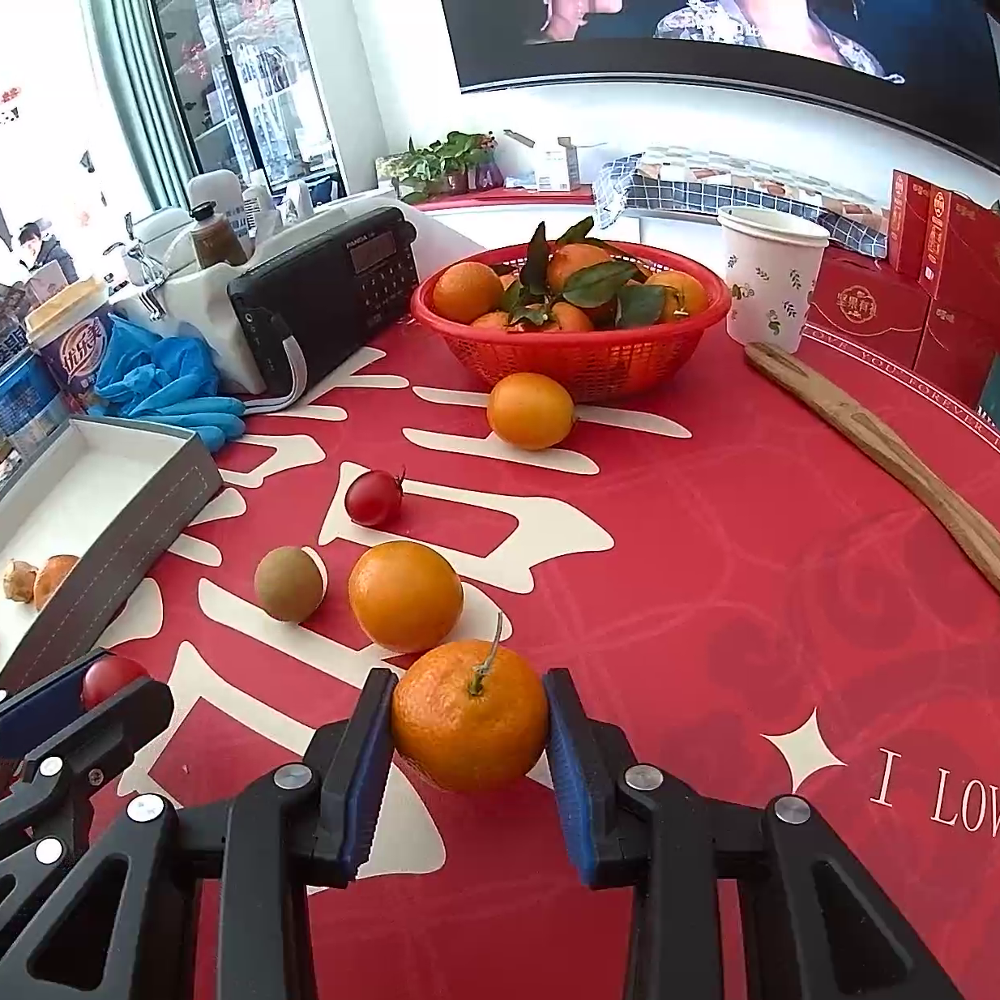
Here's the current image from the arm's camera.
Q: Where the orange at pixel (406, 596) currently is, that's where the stemmed mandarin at pixel (469, 715) should go; what's the move in the camera's left/right, up/down and forward/back directions? Report lengths in m. Use signs: + is right and down and forward.
A: -0.018, -0.020, 0.046
Q: Based on the image, is the orange at pixel (406, 596) less than 0.07 m across? (yes/no)
A: yes
